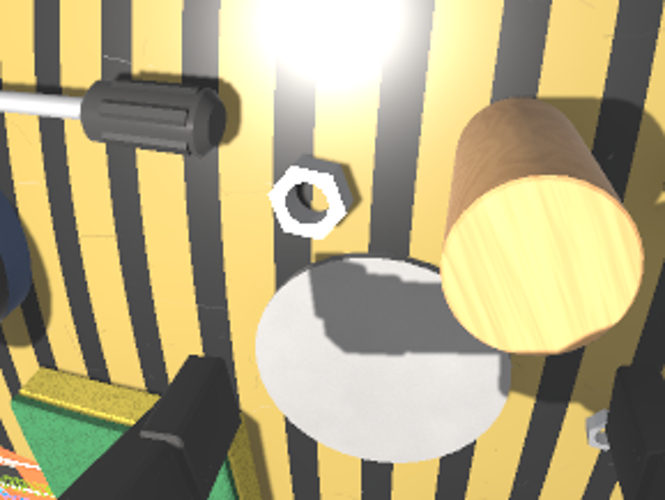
From where the picture was taken, the surface at x=291, y=1 is about 14.2 cm away.
Checking the cylinder located at x=534, y=233 against the screwdriver located at x=118, y=111, the one with less depth is the cylinder.
Looking through the camera, the nut located at x=302, y=213 is about 16.3 cm away.
The coaster located at x=378, y=360 is at a depth of 18.1 cm.
The surface at x=208, y=254 lies at a distance from the screwdriver located at x=118, y=111 of about 5.6 cm.
The camera sees the surface at x=643, y=302 at a depth of 15.5 cm.
